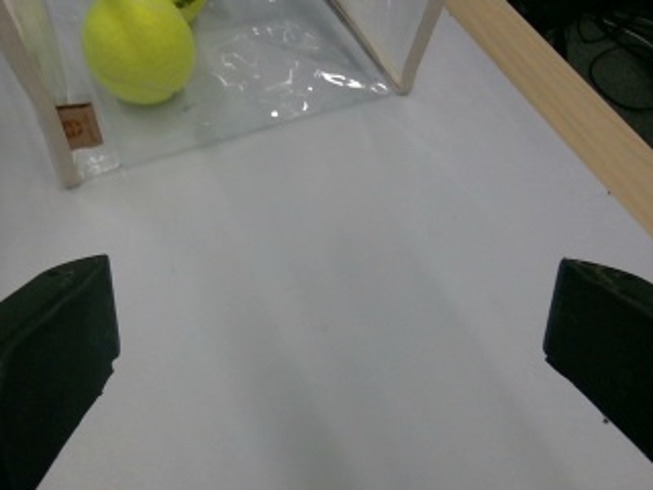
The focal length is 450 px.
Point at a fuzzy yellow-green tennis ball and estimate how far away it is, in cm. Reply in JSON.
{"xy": [139, 43], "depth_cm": 25.8}
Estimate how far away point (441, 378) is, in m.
0.239
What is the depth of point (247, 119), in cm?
30.5
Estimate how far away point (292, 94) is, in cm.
32.0
